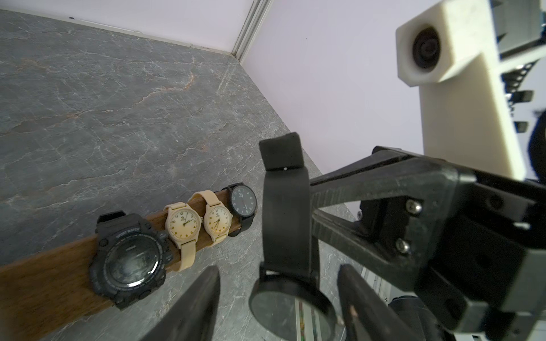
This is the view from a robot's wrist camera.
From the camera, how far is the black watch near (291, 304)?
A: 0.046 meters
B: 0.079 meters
B
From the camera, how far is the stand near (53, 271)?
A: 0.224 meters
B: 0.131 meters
B
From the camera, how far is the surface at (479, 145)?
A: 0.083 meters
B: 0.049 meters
A
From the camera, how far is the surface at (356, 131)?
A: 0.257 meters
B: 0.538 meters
B
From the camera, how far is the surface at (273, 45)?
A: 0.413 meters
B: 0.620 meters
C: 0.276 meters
B
